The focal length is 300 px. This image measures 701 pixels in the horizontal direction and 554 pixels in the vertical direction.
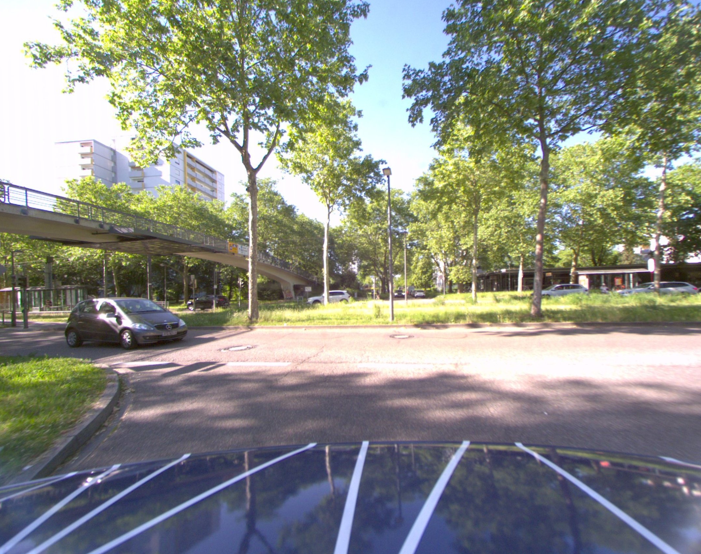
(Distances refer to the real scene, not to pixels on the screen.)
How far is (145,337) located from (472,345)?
9688 millimetres

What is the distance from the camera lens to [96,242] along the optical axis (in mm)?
19397

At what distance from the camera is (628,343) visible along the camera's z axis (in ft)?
24.8

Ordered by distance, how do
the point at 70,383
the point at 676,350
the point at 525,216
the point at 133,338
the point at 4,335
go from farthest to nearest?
the point at 525,216
the point at 4,335
the point at 133,338
the point at 676,350
the point at 70,383

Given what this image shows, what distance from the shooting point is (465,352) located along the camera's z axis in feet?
24.3

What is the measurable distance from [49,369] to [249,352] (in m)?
4.09

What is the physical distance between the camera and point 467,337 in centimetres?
953

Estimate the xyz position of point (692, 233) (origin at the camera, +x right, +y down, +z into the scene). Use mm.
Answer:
(44129, -5558, 36159)

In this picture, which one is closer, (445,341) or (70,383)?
(70,383)

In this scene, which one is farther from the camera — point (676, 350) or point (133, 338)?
point (133, 338)

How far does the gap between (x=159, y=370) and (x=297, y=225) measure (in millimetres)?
50623

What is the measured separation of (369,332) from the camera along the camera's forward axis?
11478 millimetres

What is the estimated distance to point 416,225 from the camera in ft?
158

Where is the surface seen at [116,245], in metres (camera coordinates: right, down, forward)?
(-15.18, -2.03, 20.49)

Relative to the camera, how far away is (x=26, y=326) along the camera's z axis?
19.0 meters

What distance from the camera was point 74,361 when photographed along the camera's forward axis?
8579 millimetres

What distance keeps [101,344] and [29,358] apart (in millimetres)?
1843

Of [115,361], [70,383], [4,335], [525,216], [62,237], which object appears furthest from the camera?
[525,216]

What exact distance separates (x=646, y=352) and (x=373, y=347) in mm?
6520

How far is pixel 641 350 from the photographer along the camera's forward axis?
22.0 feet

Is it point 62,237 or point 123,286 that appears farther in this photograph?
point 123,286

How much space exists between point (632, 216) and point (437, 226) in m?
24.2

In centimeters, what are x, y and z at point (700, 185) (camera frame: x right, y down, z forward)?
(4289, -1109, 3461)
